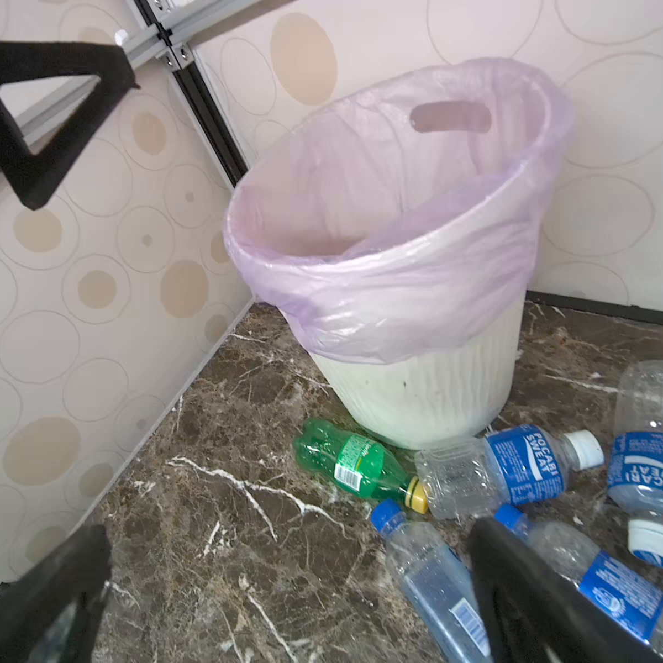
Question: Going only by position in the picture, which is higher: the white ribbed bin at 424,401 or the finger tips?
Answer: the white ribbed bin at 424,401

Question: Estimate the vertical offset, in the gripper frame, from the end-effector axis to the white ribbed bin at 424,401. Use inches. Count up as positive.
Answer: -5.1

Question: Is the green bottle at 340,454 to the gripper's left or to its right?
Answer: right

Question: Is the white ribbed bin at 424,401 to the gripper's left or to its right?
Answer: right

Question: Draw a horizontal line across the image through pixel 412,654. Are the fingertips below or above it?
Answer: above

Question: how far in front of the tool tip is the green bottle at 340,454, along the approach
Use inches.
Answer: 9.8

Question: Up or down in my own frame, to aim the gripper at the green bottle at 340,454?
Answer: down

